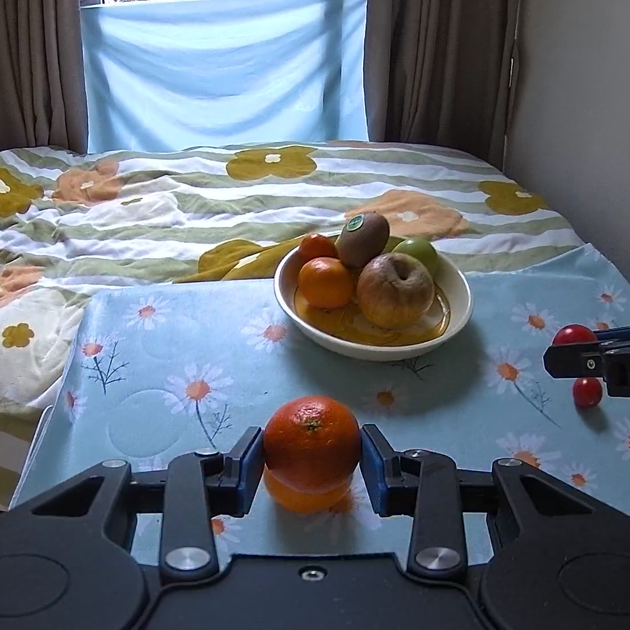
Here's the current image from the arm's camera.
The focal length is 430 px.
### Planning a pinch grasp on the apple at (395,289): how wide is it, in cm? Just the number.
7.3

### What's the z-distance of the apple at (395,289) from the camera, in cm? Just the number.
35.9

